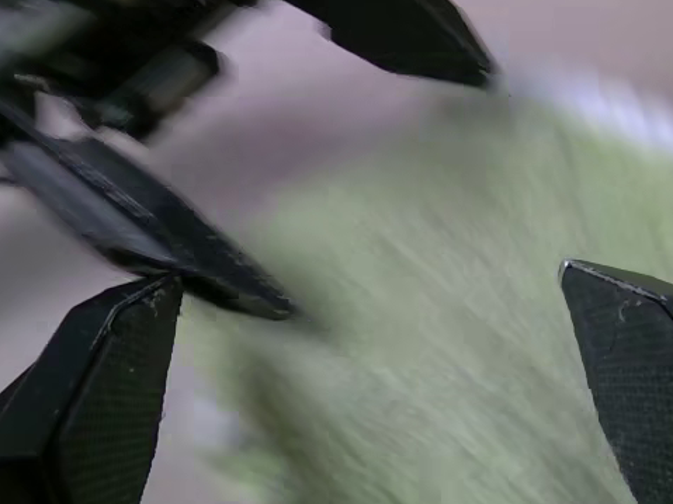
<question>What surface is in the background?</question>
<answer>A plain, pale pinkish-grey surface.</answer>
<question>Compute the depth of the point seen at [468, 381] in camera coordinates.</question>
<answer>11.8 centimeters.</answer>
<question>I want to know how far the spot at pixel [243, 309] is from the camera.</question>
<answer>10.3 centimeters.</answer>
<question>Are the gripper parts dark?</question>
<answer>Yes, the gripper parts are black or very dark.</answer>
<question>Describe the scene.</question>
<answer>A blurry, pale green object with a streaky look fills much of the view, over a plain pinkish-grey background. Dark, angular gripper parts reach in from the left, top and right. The gripper parts look scuffed along their edges.</answer>
